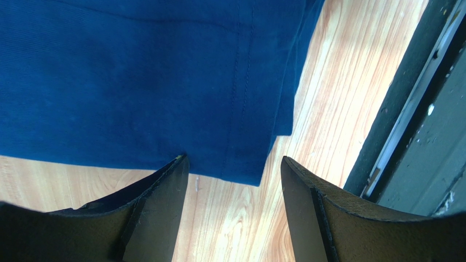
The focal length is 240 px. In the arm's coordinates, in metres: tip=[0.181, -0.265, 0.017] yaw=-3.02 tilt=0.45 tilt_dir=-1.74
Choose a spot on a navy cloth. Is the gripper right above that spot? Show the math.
Navy cloth: pixel (144, 81)
Where the gripper would land: (233, 156)
Offset right in the picture ≈ -0.049 m
Offset up in the picture ≈ 0.051 m
Picture right, in the arm's axes = (cos(yaw), sin(yaw)) = (cos(-3.02), sin(-3.02)) = (-0.993, -0.121)
Picture up, in the arm's axes = (-sin(yaw), cos(yaw)) = (0.121, -0.993)
Move = offset right · picture right + offset up · picture up = -0.049 · (-0.993, -0.121) + 0.051 · (0.121, -0.993) = (0.055, -0.045) m
Target = tip + move = (0.181, -0.265) + (0.055, -0.045) = (0.236, -0.310) m
Length of the move = √(0.055² + (-0.045)²) = 0.071 m
Lined up (within 0.02 m)? 0.071 ≥ 0.02, so no
